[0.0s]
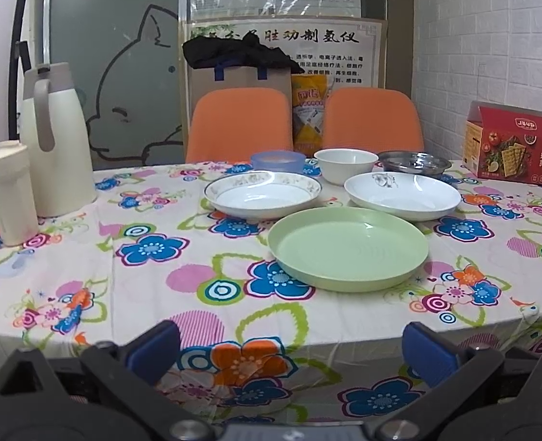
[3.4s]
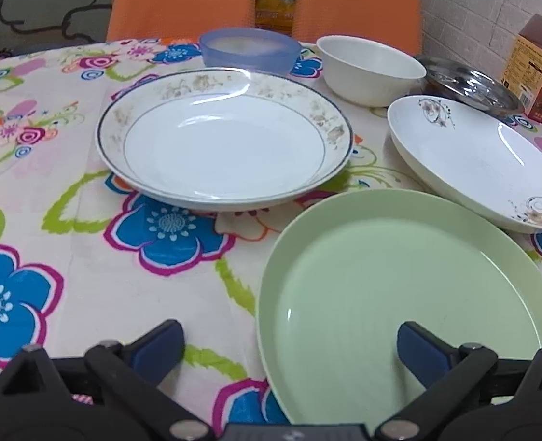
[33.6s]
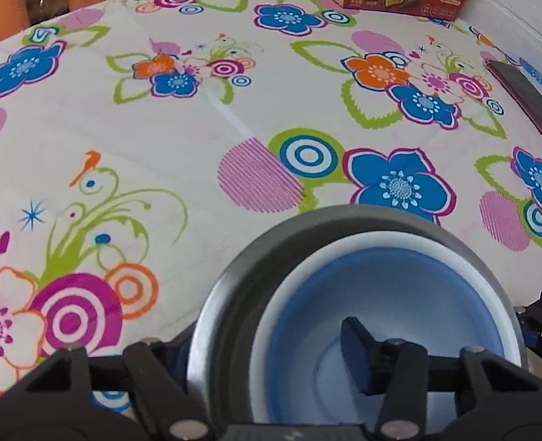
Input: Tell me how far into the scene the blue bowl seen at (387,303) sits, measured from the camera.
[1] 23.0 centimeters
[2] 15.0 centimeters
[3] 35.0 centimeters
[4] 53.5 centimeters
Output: 2
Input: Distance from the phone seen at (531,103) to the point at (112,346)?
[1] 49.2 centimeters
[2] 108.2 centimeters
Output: 1
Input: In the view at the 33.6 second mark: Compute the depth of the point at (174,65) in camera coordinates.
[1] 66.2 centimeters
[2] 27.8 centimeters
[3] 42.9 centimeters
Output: 2
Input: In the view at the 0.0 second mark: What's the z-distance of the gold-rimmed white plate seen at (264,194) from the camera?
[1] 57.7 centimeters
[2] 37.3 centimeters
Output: 1
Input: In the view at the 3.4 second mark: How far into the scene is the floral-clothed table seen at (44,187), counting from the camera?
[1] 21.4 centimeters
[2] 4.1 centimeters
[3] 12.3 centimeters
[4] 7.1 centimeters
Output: 1
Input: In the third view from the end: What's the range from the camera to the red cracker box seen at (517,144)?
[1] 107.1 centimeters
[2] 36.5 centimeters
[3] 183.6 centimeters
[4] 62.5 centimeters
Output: 4
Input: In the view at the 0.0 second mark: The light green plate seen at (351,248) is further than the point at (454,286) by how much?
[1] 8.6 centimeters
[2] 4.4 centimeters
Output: 1
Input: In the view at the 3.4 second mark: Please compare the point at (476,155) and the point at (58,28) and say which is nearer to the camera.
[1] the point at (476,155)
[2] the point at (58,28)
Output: 1
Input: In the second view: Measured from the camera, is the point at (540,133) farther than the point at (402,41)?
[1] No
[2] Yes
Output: 1
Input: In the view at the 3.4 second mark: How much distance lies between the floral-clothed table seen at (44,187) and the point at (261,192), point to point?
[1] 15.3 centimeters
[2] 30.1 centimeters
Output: 1
